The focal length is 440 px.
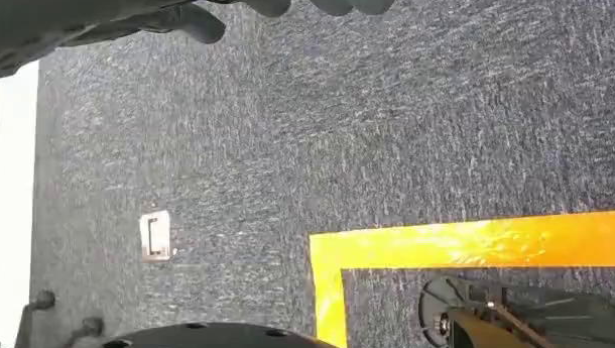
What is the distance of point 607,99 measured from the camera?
8.41 inches

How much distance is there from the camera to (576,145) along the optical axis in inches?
8.66

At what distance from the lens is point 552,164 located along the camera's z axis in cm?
22.5

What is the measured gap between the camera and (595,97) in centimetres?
21.7

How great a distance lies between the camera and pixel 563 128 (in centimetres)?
22.4

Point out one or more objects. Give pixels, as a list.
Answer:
- dark carpet [457, 106]
